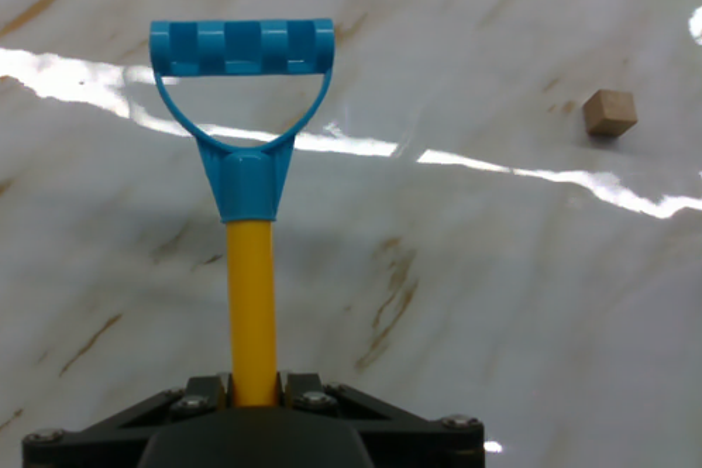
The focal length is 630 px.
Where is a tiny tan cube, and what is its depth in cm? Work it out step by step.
Position in the image: (609, 110)
Edges: (610, 90), (610, 136)
Size in the image = 136 − 90 = 46 px
Physical size ≈ 2.6 cm
Depth = focal length × physical size / size in the image = 630 × 2.6 / 46 = 35.6 cm
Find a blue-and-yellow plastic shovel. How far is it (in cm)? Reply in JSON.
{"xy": [206, 47], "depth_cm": 18.2}
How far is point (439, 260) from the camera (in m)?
0.335
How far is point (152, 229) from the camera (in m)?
0.327
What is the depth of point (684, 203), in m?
0.359
